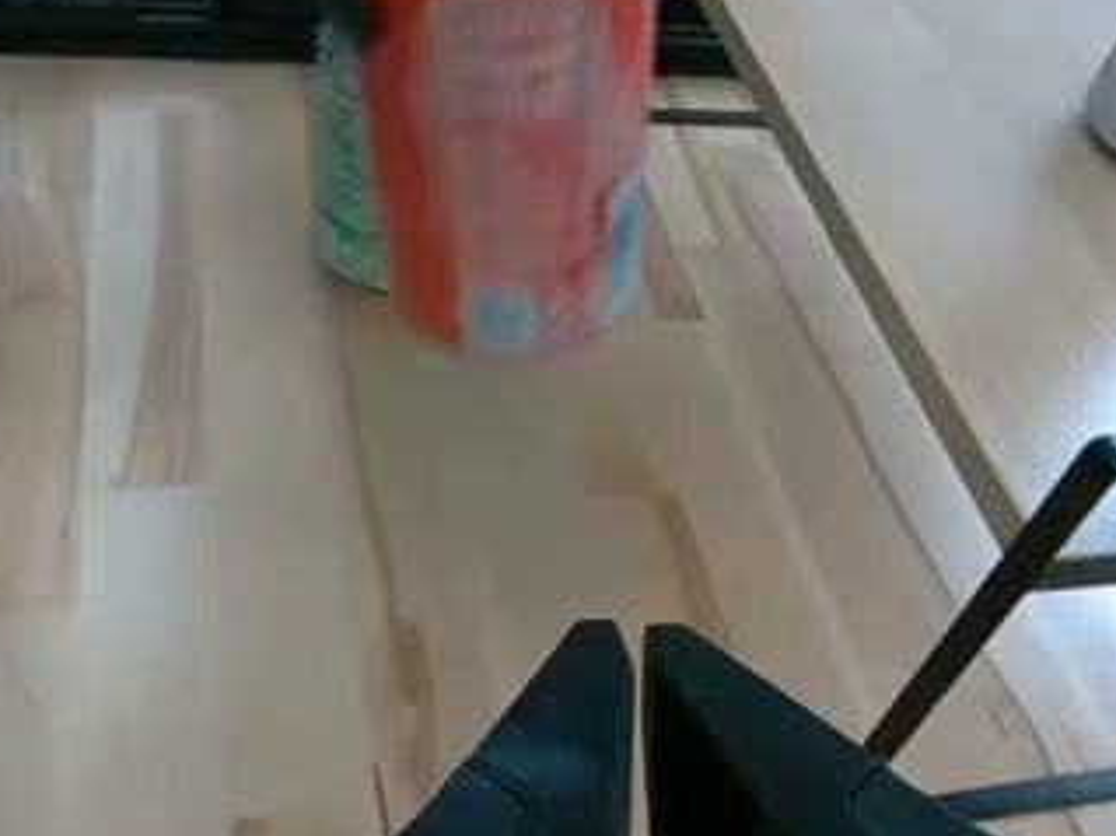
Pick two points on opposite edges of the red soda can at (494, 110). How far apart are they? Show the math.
Physical size ≈ 5.7 cm
Opposite edges: (365, 110), (645, 110)
Size in pixels = 645 − 365 = 280 px
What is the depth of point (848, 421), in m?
0.489
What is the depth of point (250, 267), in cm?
48.8
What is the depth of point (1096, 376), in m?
0.303
